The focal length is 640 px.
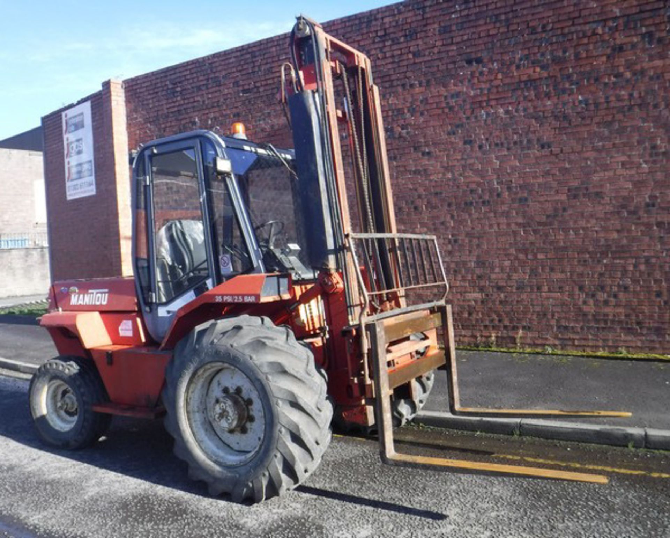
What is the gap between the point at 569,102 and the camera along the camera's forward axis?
27.5 feet

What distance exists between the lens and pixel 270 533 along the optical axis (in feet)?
12.9

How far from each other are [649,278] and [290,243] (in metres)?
5.17

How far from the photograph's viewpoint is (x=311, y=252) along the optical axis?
4.63 metres

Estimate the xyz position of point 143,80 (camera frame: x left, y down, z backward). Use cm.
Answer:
(383, -377, -1270)

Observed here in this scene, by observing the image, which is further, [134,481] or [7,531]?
[134,481]

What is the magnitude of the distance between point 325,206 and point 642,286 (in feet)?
17.7

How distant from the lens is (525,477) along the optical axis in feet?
13.7

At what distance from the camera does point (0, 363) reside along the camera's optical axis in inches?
398

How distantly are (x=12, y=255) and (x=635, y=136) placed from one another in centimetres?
2647

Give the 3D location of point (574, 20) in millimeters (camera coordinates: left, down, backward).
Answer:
(-3119, -3235, -8281)

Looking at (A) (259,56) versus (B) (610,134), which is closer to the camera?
(B) (610,134)

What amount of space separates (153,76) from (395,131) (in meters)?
5.64

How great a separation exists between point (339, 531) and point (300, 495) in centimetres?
63

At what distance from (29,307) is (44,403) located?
14224 mm

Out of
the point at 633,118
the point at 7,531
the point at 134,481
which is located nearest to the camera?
the point at 7,531

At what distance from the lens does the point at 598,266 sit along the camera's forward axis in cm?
830

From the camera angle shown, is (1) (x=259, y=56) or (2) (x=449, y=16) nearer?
(2) (x=449, y=16)

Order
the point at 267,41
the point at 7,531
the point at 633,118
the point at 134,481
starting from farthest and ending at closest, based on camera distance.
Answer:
the point at 267,41, the point at 633,118, the point at 134,481, the point at 7,531

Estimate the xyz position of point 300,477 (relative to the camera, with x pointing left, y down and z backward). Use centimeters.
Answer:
(23, 137, -417)

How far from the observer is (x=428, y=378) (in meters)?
5.75

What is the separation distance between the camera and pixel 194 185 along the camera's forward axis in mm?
5254

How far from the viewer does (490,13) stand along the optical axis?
28.9ft
